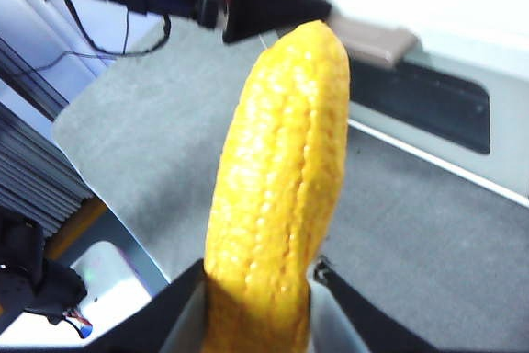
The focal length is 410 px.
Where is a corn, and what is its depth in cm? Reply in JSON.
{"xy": [275, 200], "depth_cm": 11.0}
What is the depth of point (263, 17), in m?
0.342
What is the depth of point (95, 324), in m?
0.496
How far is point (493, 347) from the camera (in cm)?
32.9
